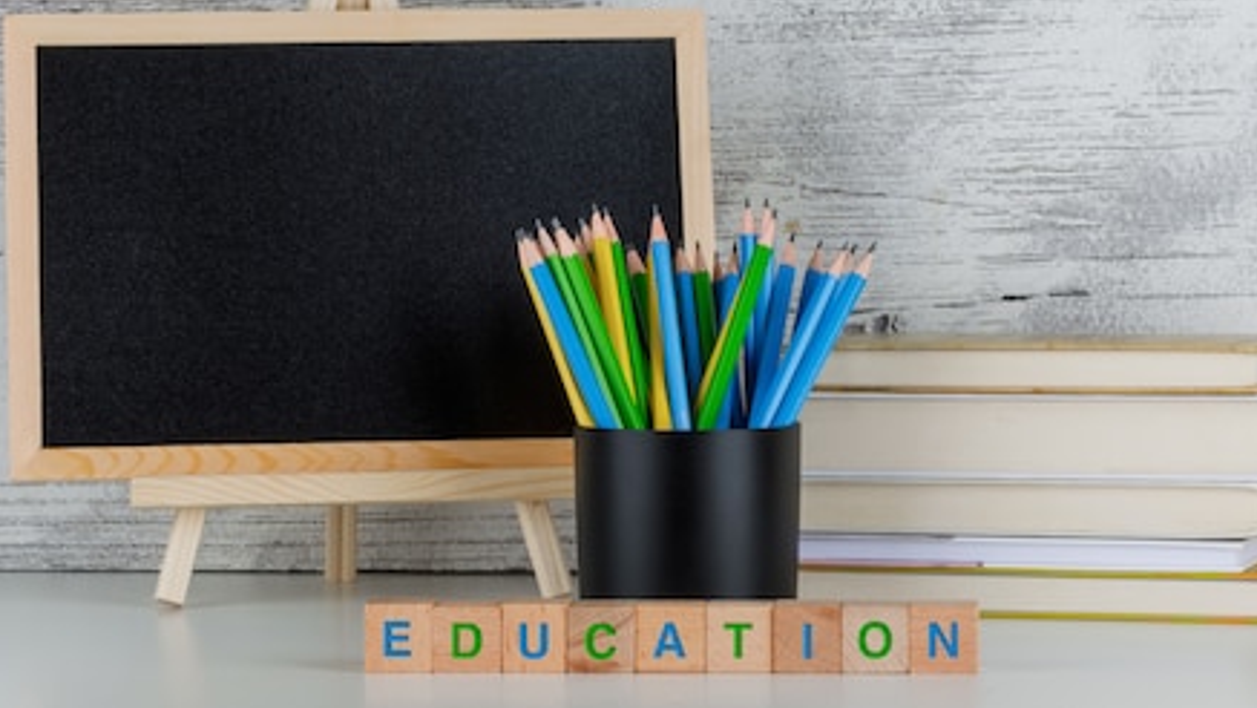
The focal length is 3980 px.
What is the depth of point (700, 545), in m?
1.65
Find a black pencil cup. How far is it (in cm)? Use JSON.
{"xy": [688, 513], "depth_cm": 165.1}
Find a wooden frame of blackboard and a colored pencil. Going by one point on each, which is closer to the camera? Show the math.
Wooden frame of blackboard: at (297, 38), depth: about 182.8 cm
Colored pencil: at (734, 335), depth: about 165.7 cm
Comparison: 165.7 < 182.8
Closer: colored pencil
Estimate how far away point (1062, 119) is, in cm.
193.2
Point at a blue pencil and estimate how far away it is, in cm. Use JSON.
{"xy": [668, 323], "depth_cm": 166.5}
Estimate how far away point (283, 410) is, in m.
1.80
